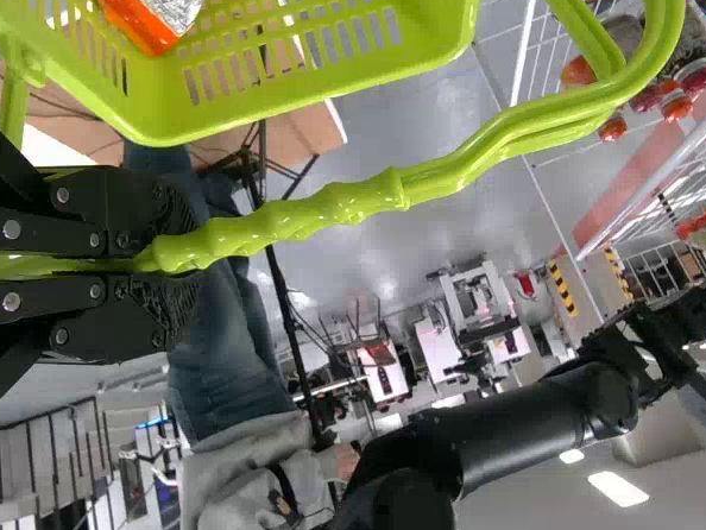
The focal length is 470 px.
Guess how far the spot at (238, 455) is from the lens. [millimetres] The depth is 1114 millimetres.
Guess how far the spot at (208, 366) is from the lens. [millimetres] The depth is 1147 millimetres.
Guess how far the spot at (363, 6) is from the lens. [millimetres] The depth is 402 millimetres.
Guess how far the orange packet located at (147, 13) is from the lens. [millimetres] The depth is 354 millimetres.
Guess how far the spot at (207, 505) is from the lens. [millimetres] The depth is 1102 millimetres.
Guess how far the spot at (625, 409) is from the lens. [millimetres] The depth is 443 millimetres.
